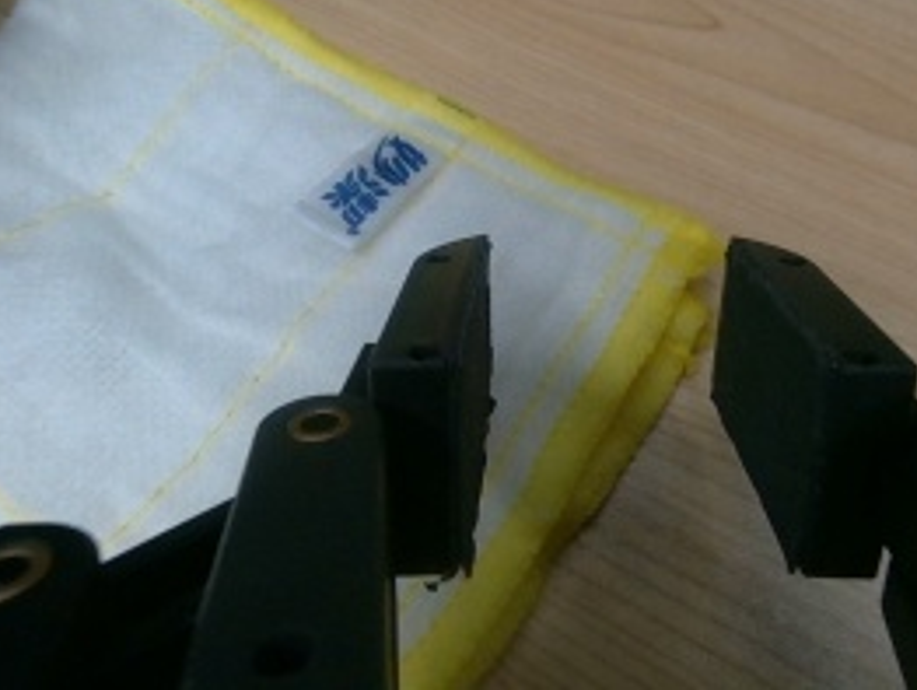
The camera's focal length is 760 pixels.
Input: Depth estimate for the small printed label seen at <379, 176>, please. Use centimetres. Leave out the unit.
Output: 13.3
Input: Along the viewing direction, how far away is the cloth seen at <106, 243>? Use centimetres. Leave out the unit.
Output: 12.7
